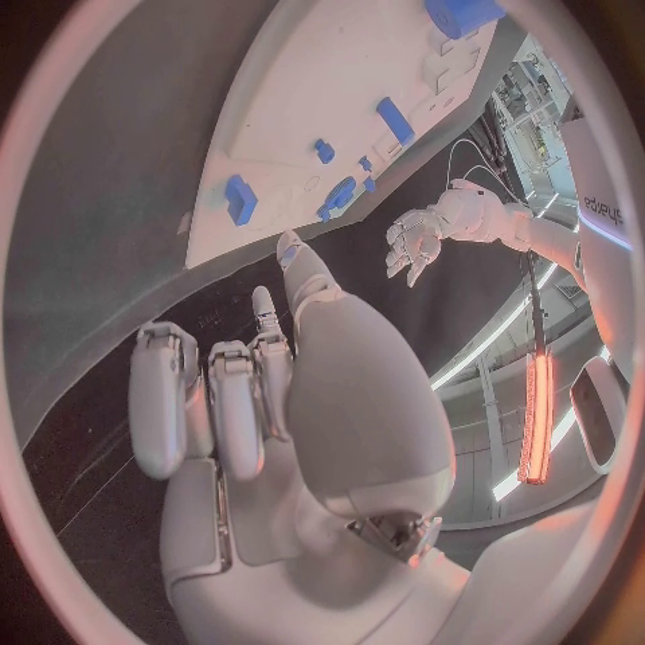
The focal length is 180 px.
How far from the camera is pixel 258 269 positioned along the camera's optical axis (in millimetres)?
802

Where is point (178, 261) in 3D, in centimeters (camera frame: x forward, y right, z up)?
(14.3, -13.6, 4.8)

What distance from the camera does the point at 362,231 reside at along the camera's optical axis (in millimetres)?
1023

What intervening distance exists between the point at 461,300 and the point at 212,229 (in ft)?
4.691

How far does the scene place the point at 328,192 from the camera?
0.265 metres

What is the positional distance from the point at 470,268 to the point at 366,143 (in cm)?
126.0

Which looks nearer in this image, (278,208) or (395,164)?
(278,208)

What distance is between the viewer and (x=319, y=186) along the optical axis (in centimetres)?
22.4

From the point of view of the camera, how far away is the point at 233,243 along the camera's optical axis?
19.7cm

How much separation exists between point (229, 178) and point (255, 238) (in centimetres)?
12.7

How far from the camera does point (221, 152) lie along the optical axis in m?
0.084

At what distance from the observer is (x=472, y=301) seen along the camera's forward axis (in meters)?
1.018

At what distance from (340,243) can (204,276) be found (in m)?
0.962

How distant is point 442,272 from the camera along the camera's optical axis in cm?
101.0

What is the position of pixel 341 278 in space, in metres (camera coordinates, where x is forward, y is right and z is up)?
(1.125, 0.161, 0.220)

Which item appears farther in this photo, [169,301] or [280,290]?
[280,290]

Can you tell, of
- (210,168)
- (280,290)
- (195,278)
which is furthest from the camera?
(280,290)
